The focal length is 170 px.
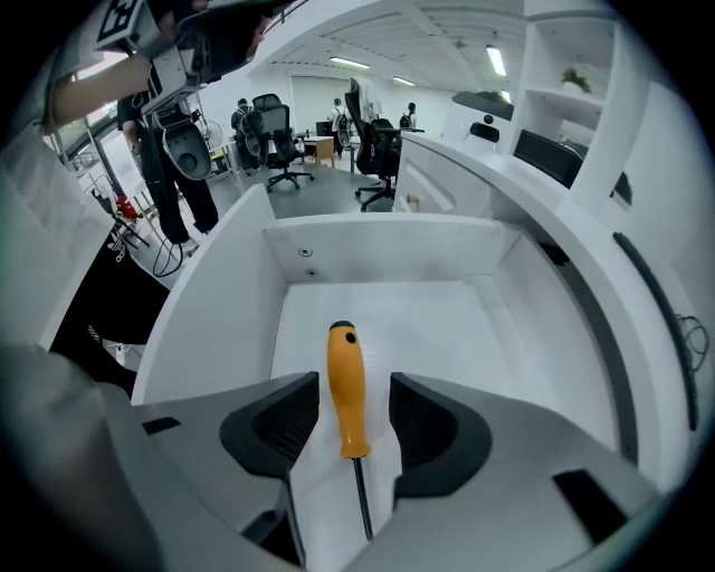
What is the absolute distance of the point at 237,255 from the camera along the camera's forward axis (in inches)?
4.10

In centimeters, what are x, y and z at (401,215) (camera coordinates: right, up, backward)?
(4.2, 6.9, -14.5)

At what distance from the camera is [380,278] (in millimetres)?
191

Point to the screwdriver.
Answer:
(346, 384)

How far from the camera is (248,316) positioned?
114 millimetres

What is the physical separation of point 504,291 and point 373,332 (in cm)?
17.8

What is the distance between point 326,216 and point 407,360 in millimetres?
151

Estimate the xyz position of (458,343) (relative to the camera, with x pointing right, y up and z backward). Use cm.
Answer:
(10.3, -5.4, -15.1)

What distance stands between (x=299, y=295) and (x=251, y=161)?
12.495 ft

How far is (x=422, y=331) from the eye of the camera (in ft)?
0.524

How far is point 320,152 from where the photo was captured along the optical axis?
256.6cm

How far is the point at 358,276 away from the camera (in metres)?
0.188

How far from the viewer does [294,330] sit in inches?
6.32

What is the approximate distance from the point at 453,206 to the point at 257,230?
266 mm

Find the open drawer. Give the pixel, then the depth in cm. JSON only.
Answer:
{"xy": [447, 318], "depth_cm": 16.7}

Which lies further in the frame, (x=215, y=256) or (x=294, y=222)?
(x=294, y=222)

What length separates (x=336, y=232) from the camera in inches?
5.79

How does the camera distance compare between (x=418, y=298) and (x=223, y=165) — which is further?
(x=223, y=165)

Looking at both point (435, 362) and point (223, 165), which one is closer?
point (435, 362)
